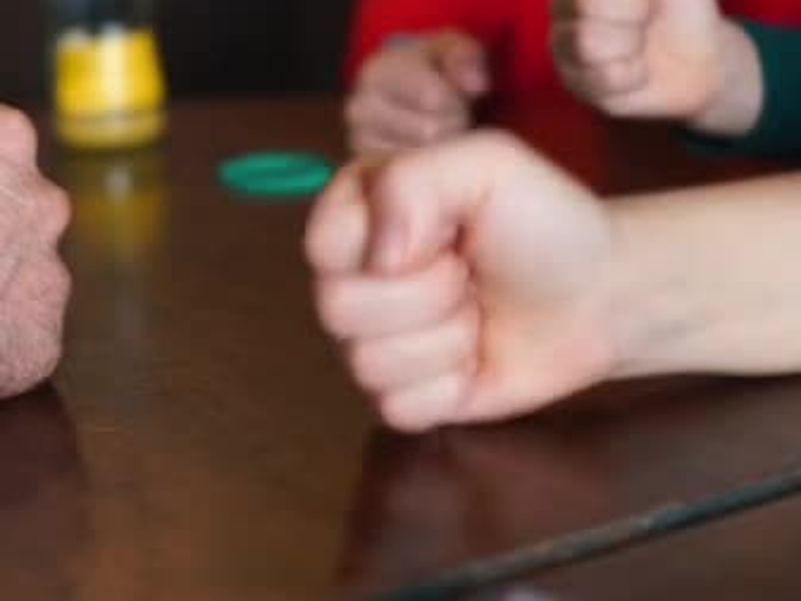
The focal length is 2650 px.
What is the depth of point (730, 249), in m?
1.013
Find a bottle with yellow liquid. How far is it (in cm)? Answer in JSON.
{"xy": [101, 10], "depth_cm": 163.4}
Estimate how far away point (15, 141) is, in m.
1.071
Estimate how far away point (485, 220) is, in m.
0.951
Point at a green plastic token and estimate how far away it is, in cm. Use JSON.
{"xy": [277, 175], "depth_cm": 134.4}
